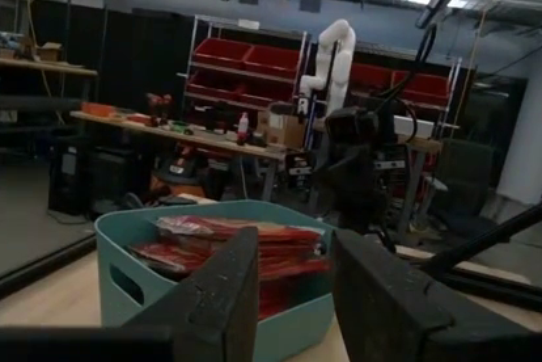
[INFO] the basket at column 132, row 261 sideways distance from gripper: 113 mm to the left
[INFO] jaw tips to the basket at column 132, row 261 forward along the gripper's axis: 196 mm
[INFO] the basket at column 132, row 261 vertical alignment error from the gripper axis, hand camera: 125 mm down
